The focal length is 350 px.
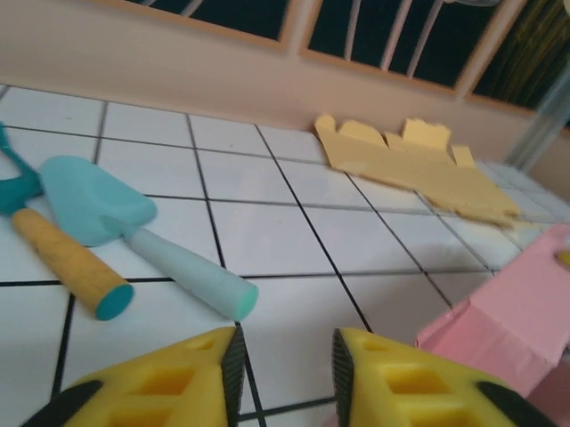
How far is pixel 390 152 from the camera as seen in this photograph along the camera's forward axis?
1.943 ft

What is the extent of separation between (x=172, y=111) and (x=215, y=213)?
0.838 feet

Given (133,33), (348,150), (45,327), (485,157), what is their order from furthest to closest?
(485,157)
(348,150)
(133,33)
(45,327)

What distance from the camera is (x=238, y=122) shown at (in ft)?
1.672

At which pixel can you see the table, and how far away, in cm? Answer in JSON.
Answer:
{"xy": [267, 222], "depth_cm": 33.5}

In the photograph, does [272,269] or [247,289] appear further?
[272,269]

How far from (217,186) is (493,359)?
0.913 feet

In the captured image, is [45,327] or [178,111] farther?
[178,111]

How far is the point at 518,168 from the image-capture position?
79.4 centimetres

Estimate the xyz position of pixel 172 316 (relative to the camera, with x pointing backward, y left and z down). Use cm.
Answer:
(-22.5, 7.1, 6.5)

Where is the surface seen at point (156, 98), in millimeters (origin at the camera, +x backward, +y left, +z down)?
(-492, 178, -165)

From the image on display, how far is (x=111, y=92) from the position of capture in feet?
1.540

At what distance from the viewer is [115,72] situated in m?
0.458

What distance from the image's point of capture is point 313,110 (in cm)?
58.0

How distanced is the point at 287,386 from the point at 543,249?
18.8 cm

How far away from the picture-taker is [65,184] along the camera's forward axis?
265mm

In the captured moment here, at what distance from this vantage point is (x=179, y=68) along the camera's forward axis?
0.479 m

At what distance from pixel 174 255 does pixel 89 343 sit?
0.231 feet
